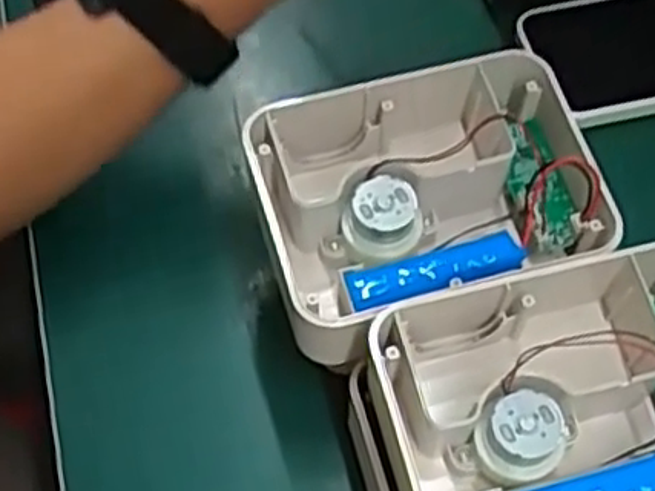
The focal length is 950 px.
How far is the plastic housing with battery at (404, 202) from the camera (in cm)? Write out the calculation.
Edge pixels: (273, 266), (578, 126)
True size ≈ 13.3 cm
Apparent size = √((578 - 273)² + (266 - 126)²) = 336 px
Distance from the camera = focal length · true size / apparent size = 950 · 13.3 / 336 = 37.6 cm
